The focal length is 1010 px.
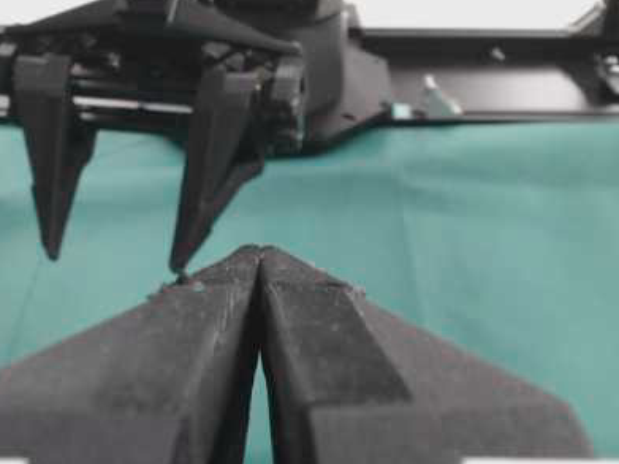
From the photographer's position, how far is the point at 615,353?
51.3 cm

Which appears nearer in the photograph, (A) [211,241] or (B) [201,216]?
(B) [201,216]

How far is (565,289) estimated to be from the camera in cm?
54.8

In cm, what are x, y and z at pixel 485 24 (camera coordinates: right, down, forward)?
(13.8, -16.3, 80.3)

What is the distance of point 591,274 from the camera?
1.828 ft

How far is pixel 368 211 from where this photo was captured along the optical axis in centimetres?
59.1

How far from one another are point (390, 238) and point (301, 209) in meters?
0.06

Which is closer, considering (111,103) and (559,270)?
(111,103)

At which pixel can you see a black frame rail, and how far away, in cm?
[518, 83], 75.1 cm

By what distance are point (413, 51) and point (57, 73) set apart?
45.2cm

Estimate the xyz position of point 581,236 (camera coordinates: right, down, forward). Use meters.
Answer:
(0.154, 0.003, 0.582)

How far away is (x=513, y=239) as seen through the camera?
0.58 meters

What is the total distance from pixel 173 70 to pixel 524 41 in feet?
1.54

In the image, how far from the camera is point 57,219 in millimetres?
381

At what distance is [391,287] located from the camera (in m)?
0.54

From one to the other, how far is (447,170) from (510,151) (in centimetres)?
4.6

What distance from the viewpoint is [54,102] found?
36.4 cm
